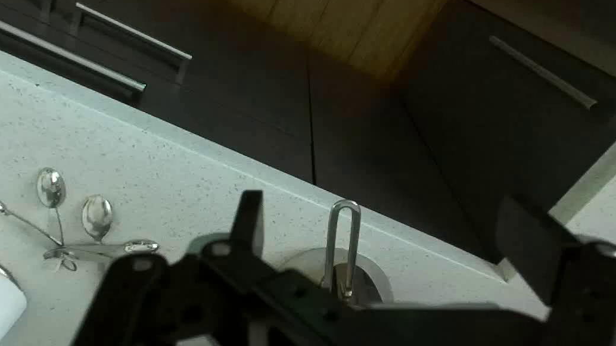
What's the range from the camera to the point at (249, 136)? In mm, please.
568 mm
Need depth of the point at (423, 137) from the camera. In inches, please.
38.9 in
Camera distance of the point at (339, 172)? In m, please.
0.613 m
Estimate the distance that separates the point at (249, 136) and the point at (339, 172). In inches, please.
5.4 in
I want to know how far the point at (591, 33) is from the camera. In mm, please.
619 mm
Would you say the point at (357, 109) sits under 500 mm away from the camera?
No
